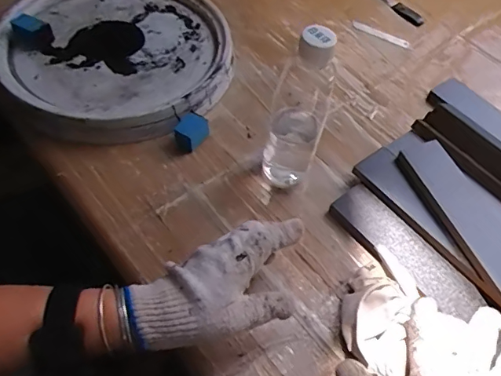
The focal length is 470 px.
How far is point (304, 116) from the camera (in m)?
0.448
